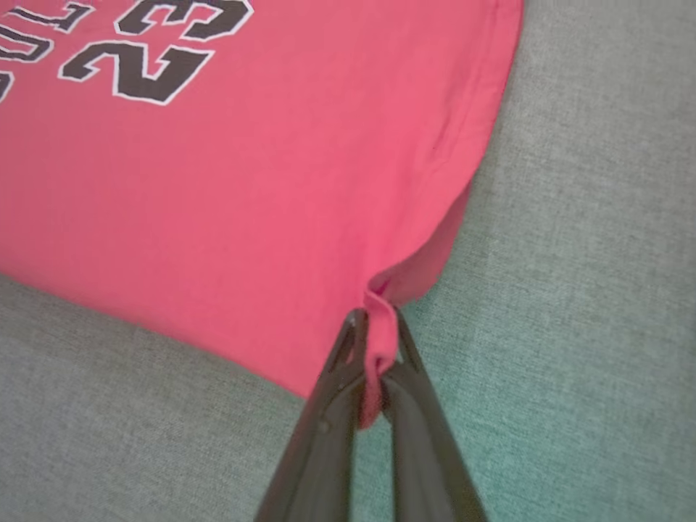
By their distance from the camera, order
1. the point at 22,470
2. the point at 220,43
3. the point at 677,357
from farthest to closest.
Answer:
1. the point at 220,43
2. the point at 22,470
3. the point at 677,357

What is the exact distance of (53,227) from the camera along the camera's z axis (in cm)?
14.9

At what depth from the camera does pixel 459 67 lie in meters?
0.161

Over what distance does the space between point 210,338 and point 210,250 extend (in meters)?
0.033

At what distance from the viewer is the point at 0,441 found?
0.148 metres

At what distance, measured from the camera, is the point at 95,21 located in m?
0.204

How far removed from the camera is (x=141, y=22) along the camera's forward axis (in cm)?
19.8

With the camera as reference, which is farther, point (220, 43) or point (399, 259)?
point (220, 43)

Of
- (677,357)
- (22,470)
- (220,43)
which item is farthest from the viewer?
(220,43)

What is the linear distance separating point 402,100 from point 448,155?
3.4 centimetres

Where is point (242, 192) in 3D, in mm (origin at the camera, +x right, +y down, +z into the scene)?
(-42, -27, 147)

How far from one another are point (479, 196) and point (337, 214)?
61mm

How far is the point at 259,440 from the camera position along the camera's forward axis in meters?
0.130

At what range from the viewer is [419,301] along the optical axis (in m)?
0.137

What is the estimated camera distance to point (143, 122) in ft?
0.543

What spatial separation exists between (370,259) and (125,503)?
0.432 feet

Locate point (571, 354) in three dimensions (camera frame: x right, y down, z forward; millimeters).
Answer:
(82, 34, 124)

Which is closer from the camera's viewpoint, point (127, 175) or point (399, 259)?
point (399, 259)

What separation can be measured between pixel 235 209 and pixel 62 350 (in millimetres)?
99

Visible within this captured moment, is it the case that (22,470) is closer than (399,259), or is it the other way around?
(399,259)

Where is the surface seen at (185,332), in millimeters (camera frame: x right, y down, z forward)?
(-60, 26, 133)

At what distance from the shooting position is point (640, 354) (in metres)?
0.120

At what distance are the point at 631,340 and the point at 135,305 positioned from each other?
18.4cm
